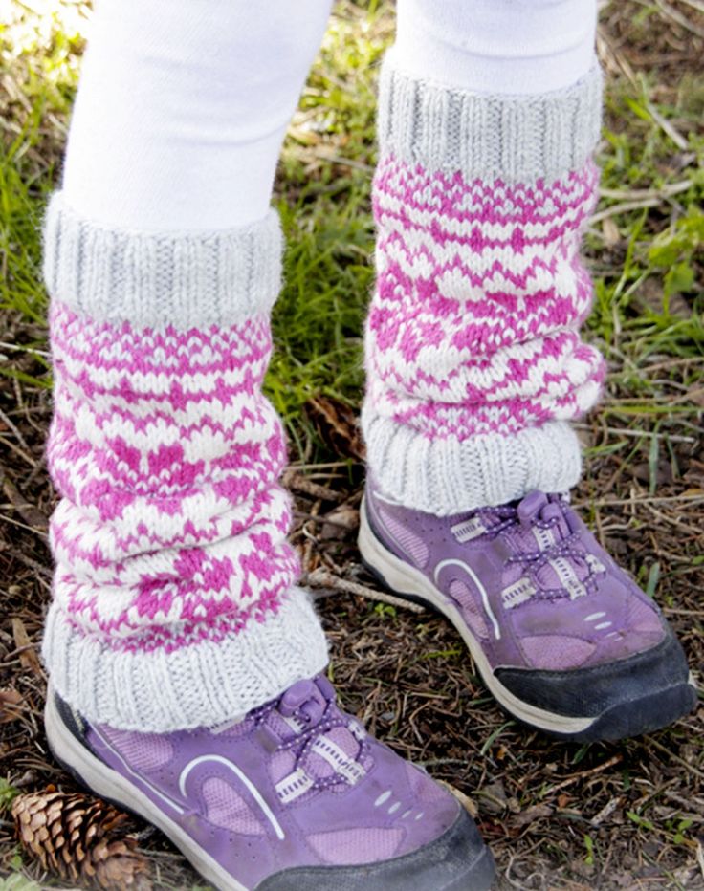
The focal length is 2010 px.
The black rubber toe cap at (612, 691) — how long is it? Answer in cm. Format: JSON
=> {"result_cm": 8.8}
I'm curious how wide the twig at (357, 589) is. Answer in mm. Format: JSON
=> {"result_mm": 6}
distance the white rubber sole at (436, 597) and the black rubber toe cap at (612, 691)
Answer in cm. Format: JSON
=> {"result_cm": 12.5}
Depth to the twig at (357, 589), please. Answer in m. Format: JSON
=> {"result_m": 1.080}
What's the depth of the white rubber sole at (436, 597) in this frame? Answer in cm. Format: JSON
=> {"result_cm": 105.5}
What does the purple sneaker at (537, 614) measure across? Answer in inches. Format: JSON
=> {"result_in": 3.6}
